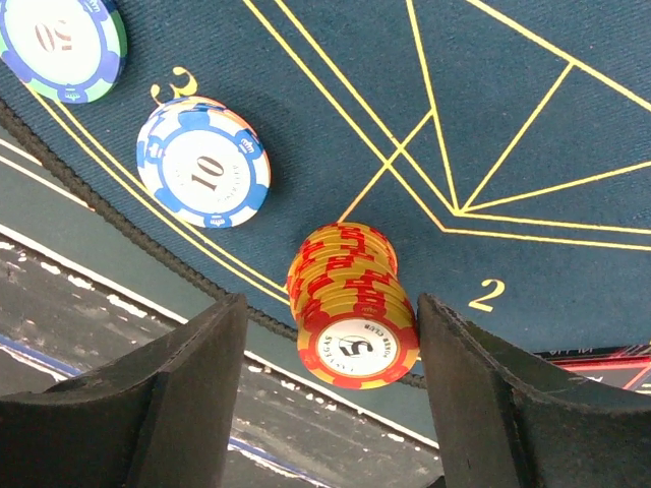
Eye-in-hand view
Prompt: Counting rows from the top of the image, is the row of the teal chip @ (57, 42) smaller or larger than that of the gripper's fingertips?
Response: smaller

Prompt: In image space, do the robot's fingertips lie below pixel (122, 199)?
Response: yes

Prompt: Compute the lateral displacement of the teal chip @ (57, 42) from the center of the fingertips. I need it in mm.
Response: left by 81

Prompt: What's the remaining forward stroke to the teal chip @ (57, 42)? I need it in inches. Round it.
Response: 2

